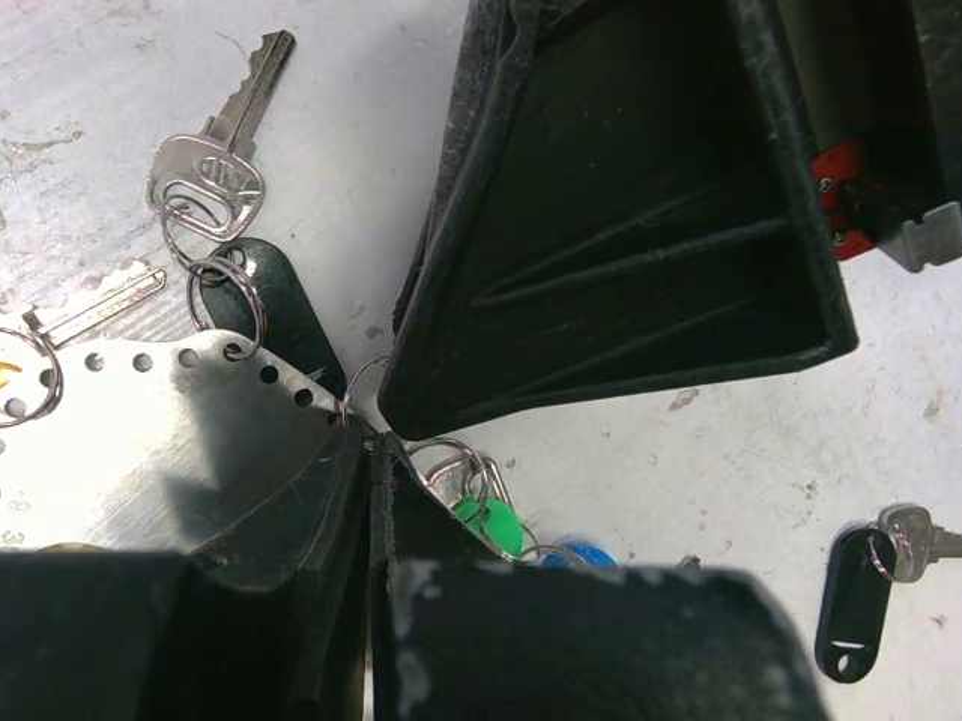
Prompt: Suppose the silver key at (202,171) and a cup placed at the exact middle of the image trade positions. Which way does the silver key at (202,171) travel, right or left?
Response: right

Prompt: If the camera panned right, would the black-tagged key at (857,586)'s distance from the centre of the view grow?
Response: no

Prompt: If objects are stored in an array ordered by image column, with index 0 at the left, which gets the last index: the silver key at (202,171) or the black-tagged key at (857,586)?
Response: the black-tagged key

